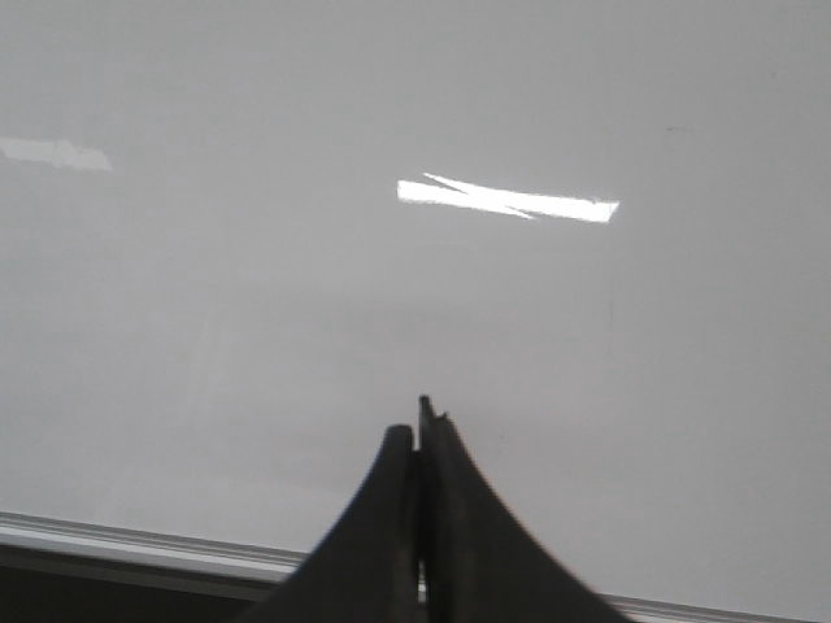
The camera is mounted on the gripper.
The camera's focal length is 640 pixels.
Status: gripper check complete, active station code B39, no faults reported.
What is the up/down distance the TCP must travel in the tool frame to align with the bottom rail located at (157,543)?
According to the wrist camera, the bottom rail located at (157,543) sits relative to the claw's center line at 18.3cm down.

How far in the gripper's pointing direction does the bottom rail located at (157,543) lie beyond the fingertips?
Looking down the gripper's axis, the fingertips are behind the bottom rail located at (157,543) by 18.9cm.

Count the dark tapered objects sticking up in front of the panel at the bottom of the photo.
One

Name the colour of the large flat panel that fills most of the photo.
The panel is light grey.

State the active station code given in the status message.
B39

What lateral correction lines the TCP up with the bottom rail located at (157,543)?
Laterally, the bottom rail located at (157,543) lies away from the gripper tips by 14.5cm left.

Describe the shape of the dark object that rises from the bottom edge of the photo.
It is roughly triangular, tapering upward to a narrow tip.

